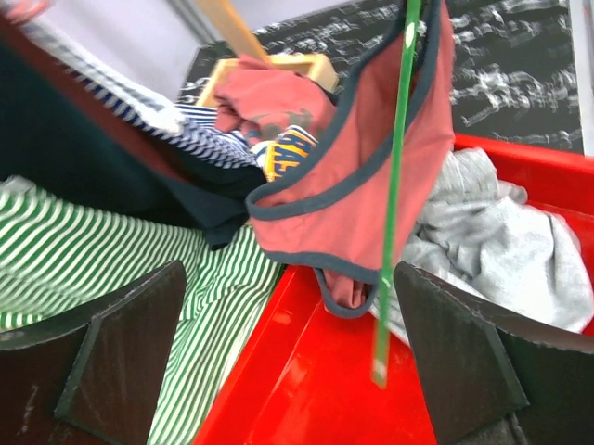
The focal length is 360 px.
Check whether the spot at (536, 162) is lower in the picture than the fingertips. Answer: no
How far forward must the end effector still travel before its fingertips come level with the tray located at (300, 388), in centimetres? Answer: 4.7
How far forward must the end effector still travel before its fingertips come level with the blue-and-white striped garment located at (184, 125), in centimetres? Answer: 17.2
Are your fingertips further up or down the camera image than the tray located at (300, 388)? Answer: up
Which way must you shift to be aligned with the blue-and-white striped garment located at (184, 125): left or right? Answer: left
